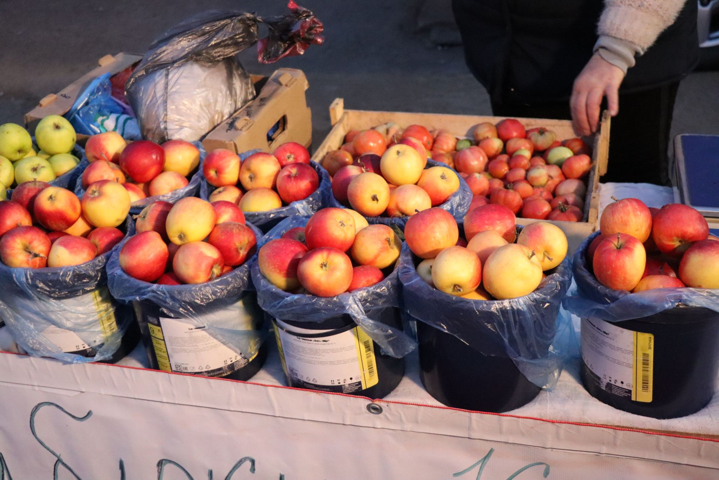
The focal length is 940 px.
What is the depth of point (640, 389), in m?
1.214
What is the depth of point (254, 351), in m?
1.379
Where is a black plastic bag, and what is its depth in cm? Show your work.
Position in the image: (338, 303)
Endpoints: (251, 268), (415, 343)
Size in pixels = sqrt((415 - 251)^2 + (343 - 268)^2) = 180 px
Physical size ≈ 23.8 cm
Depth = focal length * physical size / size in pixels = 940 * 23.8 / 180 = 124.3 cm
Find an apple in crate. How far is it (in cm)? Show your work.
Position in the image: (518, 269)
Endpoints: (484, 284), (539, 260)
Size in pixels = sqrt((539 - 484)^2 + (284 - 260)^2) = 60 px
Physical size ≈ 7.5 cm
Depth = focal length * physical size / size in pixels = 940 * 7.5 / 60 = 117.5 cm
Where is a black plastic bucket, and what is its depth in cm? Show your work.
Position in the image: (338, 355)
Endpoints: (278, 346), (404, 366)
Size in pixels = sqrt((404 - 278)^2 + (366 - 346)^2) = 128 px
Physical size ≈ 17.4 cm
Depth = focal length * physical size / size in pixels = 940 * 17.4 / 128 = 127.8 cm
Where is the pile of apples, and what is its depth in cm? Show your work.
Position in the image: (484, 252)
Endpoints: (407, 246), (563, 259)
Size in pixels = sqrt((563 - 407)^2 + (259 - 246)^2) = 157 px
Physical size ≈ 20.5 cm
Depth = focal length * physical size / size in pixels = 940 * 20.5 / 157 = 122.7 cm
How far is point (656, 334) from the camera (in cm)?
115.8
